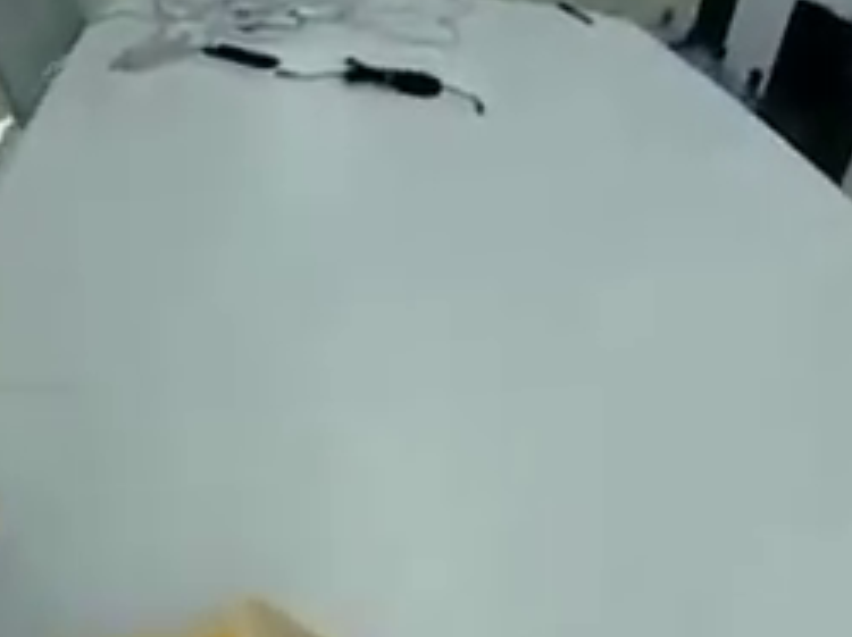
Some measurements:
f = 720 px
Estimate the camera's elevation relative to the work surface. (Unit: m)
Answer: 0.376 m
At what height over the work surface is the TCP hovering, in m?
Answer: 0.253 m
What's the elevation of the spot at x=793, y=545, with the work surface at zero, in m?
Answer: 0.000 m
